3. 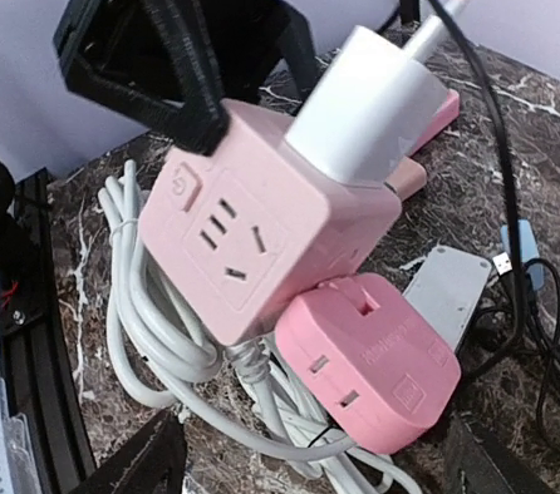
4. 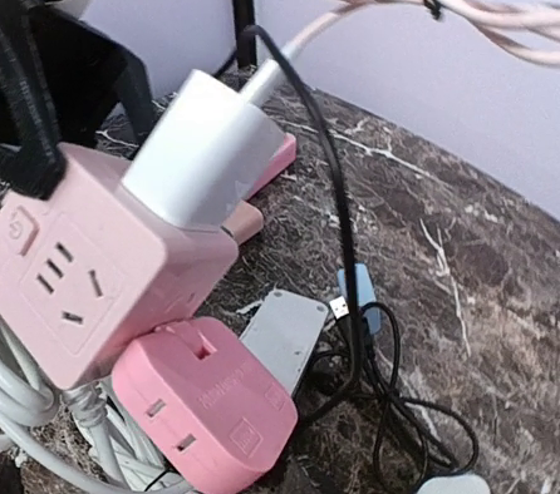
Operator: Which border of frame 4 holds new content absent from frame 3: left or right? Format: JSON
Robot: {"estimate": "right"}
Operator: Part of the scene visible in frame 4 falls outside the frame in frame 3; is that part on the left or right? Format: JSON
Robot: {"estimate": "right"}
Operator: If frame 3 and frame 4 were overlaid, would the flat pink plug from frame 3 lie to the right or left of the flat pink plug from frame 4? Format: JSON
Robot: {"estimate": "right"}
